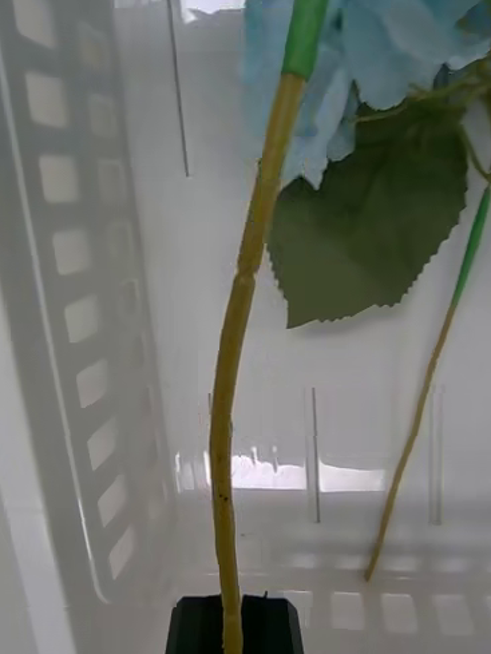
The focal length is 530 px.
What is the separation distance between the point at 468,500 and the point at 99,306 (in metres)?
0.197

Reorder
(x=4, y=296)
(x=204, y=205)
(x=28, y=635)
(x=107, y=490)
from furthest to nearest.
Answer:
1. (x=28, y=635)
2. (x=204, y=205)
3. (x=107, y=490)
4. (x=4, y=296)

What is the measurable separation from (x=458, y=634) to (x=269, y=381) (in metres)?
0.145

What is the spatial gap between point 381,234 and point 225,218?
0.070 metres

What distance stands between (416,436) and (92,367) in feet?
0.505

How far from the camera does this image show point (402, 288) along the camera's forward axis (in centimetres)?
21.9

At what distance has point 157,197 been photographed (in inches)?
9.49

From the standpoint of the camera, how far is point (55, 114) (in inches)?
7.27

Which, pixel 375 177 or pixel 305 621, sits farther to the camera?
pixel 305 621

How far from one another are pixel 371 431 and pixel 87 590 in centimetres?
14.4

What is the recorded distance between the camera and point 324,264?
8.33 inches

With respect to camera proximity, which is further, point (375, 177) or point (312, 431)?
point (312, 431)

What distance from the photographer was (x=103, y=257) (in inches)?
8.38

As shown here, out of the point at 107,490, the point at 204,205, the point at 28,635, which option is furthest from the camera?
the point at 28,635

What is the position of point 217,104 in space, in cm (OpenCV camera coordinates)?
(-1.2, -9.6, 22.9)

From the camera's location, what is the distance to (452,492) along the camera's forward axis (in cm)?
25.4

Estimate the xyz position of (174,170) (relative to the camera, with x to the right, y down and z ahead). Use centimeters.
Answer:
(-3.2, -7.0, 23.8)

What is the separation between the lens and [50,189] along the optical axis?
0.179m

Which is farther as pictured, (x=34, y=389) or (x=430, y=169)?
(x=430, y=169)

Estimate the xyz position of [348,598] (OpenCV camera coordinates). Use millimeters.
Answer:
(52, 138, 260)

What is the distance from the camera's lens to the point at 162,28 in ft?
0.737

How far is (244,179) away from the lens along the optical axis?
23.5cm
